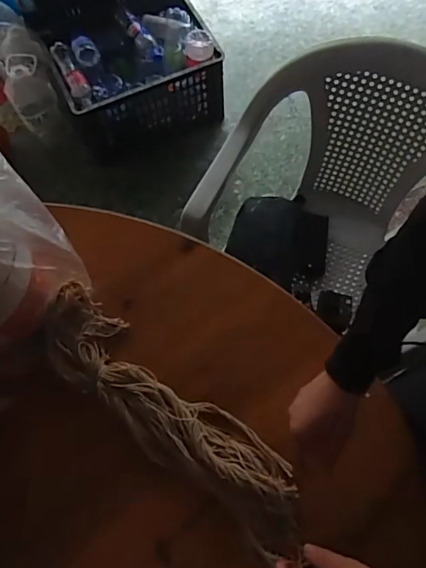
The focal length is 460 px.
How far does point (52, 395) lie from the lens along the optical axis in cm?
58.8

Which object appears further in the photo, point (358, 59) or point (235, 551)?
point (358, 59)

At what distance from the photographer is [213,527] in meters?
0.560

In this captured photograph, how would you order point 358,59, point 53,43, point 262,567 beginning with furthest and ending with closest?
point 53,43 > point 358,59 > point 262,567

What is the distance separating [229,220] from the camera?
154.8 cm

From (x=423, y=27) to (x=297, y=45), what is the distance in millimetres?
559

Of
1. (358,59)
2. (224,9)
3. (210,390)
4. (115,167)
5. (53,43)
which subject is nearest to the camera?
(210,390)

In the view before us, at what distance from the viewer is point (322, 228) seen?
1.091 meters

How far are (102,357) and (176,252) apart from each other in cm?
18.1

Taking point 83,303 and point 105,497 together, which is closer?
point 105,497

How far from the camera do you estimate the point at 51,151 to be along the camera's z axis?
156.0 cm

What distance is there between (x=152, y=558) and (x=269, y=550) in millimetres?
136

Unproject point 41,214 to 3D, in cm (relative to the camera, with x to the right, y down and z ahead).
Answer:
(-17.5, -7.3, 48.2)

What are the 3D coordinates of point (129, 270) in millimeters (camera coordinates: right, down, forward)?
(-121, -21, 677)

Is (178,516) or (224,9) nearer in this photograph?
(178,516)

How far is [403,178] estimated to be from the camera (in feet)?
3.098

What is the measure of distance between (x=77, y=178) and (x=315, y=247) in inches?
37.13

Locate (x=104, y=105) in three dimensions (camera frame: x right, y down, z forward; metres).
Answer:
(-0.317, -0.525, 1.344)

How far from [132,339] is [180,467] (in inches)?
6.93

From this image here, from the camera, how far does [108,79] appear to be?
4.566 feet

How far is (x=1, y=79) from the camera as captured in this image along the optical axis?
1500 mm

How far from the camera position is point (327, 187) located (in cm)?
108.0

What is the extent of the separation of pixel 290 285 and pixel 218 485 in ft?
1.849
